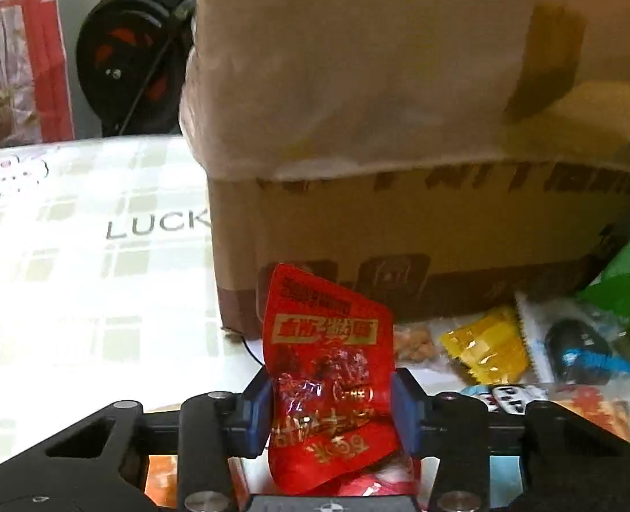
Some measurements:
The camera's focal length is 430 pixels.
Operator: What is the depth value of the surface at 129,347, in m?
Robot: 0.198 meters
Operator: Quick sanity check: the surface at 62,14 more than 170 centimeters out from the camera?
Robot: no
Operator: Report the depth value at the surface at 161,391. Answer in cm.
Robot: 18.3 centimeters
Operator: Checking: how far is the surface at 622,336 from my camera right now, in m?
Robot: 0.204 meters
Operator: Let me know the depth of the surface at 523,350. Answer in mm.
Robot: 197 millimeters
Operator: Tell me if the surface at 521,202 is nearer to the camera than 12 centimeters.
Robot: no
